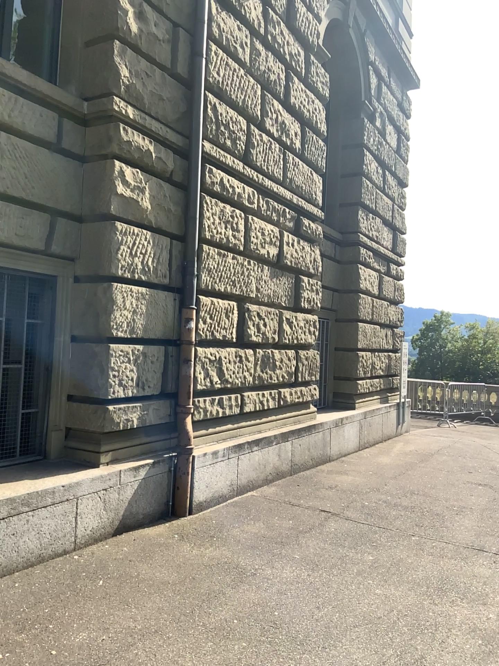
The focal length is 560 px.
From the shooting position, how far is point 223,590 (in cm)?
363

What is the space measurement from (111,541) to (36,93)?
3.53 meters

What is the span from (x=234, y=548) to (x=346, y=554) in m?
0.89

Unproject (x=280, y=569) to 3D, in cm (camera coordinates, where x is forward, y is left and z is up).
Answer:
(405, -23, -178)

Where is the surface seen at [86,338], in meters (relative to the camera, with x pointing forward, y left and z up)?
(4.64, 1.36, -0.10)

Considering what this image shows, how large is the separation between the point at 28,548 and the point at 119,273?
222 cm

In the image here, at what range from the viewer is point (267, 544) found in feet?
14.8

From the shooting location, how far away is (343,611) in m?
3.49

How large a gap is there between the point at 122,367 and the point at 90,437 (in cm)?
63

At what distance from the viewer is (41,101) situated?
171 inches

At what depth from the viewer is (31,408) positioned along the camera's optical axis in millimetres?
4508

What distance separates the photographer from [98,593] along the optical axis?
3.44 metres

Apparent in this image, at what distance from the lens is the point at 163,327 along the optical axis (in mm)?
4996

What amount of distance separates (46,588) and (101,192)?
3046mm

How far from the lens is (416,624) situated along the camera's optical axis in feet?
10.9

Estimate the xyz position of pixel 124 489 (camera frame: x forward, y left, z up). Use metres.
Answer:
(4.53, 1.01, -1.33)

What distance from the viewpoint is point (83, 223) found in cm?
467
